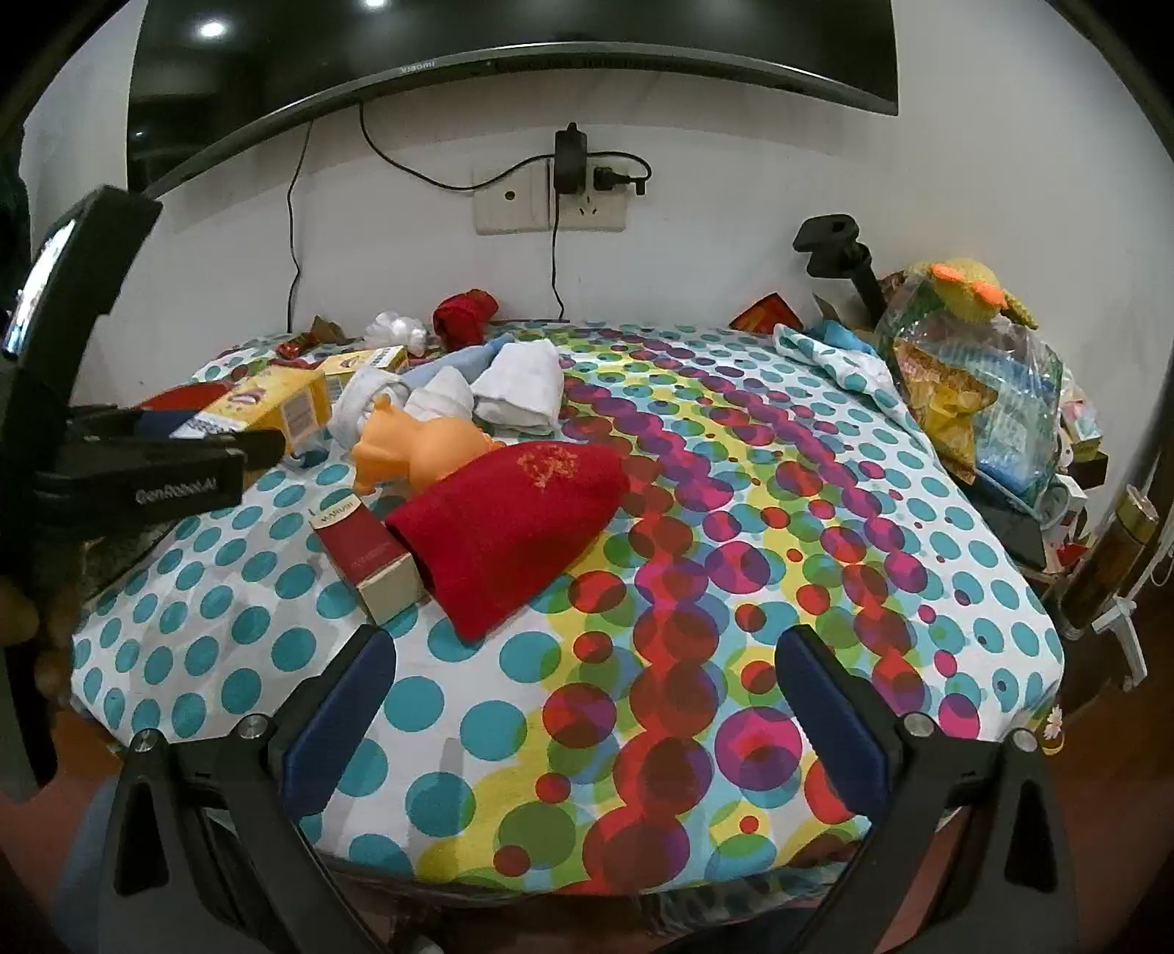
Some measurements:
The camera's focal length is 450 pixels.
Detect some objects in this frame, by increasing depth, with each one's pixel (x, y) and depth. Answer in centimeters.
- dark red small box: [385, 577]; 17.0 cm
- red cloth: [488, 537]; 17.7 cm
- yellow box: [294, 402]; 19.2 cm
- orange plastic toy: [392, 444]; 21.2 cm
- yellow box: [338, 369]; 35.0 cm
- black power adapter: [569, 171]; 35.9 cm
- white wall socket: [522, 202]; 41.8 cm
- red cloth: [460, 321]; 42.2 cm

